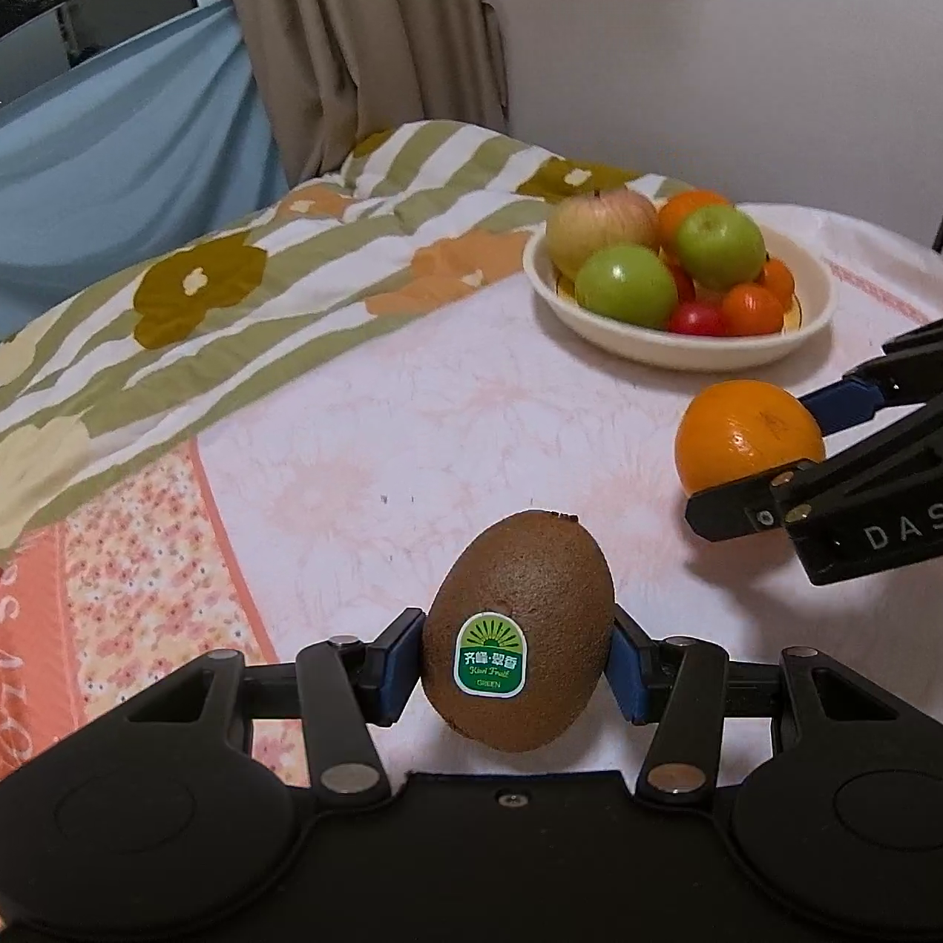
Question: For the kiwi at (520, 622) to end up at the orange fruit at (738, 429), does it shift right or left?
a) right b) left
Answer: a)

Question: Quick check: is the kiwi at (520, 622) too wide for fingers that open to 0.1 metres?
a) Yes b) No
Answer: b)

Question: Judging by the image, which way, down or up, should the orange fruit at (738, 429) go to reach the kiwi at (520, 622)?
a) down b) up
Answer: a)

